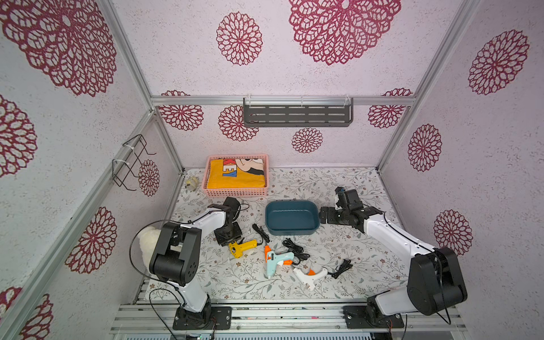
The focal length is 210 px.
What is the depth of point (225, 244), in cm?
83.7
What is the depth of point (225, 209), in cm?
70.0
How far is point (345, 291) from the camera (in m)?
0.82
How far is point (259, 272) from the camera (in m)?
0.86
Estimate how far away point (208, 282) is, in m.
0.84
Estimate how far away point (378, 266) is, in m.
0.88
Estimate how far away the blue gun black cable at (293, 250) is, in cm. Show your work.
Real size ~ 11.6 cm
Endpoints: (284, 239), (302, 260)
Size in the image = sqrt((302 - 284)**2 + (260 - 239)**2) = 28 px
Depth = focal length * real size / size in the image = 210 * 11.6 / 28 = 87.0 cm
